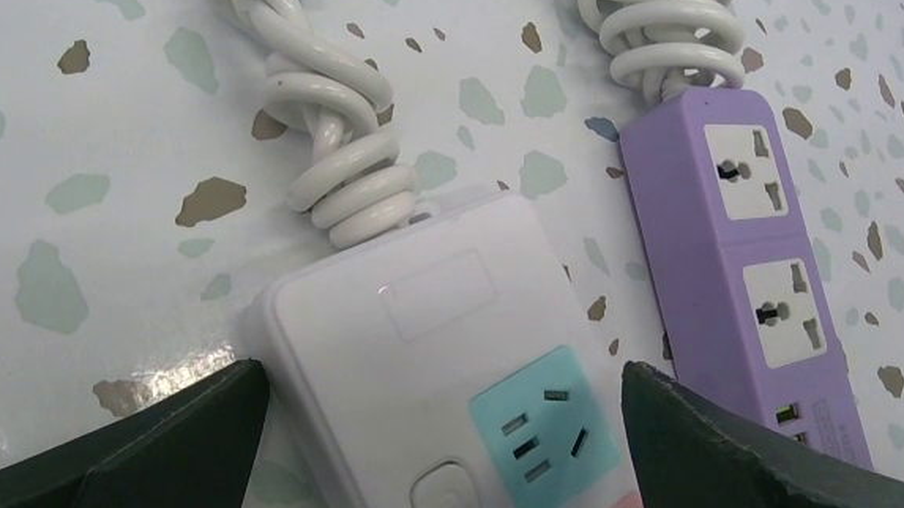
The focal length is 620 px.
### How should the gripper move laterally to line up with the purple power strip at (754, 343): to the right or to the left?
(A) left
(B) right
B

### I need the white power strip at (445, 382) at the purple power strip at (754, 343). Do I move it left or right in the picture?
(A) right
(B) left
A

